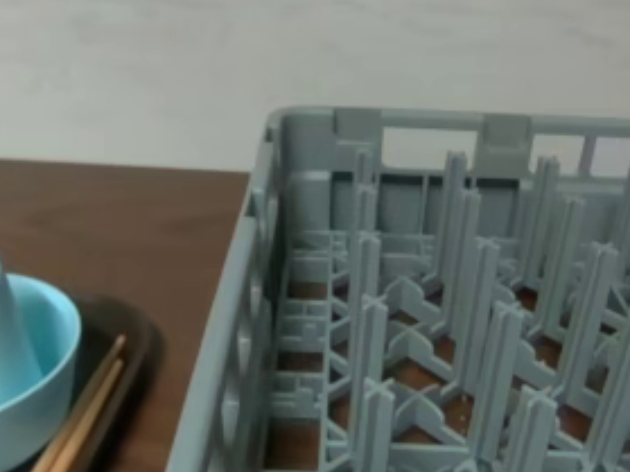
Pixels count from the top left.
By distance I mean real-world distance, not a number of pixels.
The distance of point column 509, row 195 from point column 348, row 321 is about 0.13 metres.
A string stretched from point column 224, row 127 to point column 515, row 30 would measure 0.23 metres.
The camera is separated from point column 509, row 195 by 0.44 metres.
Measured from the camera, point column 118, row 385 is 0.35 metres away.
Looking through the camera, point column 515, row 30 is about 0.53 metres away.
